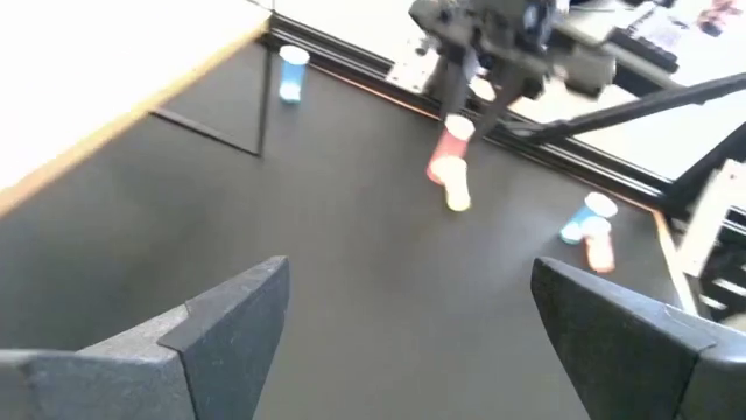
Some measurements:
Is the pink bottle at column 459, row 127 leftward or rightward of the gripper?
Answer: Right.
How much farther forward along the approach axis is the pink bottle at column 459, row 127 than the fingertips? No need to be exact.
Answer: 0.28 m.
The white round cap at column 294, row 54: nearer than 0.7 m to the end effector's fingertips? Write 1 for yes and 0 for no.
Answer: 1
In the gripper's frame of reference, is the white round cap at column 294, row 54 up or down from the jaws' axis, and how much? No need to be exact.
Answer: Up by 0.08 m.
